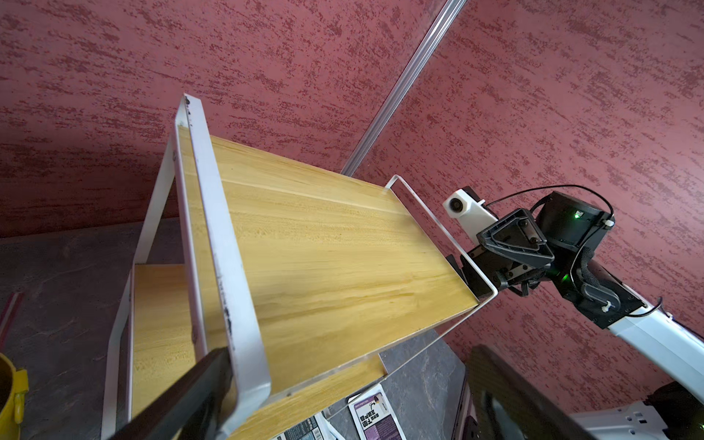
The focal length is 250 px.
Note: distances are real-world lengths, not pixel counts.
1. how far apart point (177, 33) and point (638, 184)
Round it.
About 94 cm.
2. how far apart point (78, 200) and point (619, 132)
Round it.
About 110 cm.
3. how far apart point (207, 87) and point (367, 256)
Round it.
About 40 cm.
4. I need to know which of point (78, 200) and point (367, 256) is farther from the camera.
Point (78, 200).
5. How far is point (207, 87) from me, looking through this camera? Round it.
About 42 cm.
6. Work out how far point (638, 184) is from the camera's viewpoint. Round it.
About 57 cm.
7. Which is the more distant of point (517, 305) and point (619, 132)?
Point (517, 305).
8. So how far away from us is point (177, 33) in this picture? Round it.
About 34 cm.
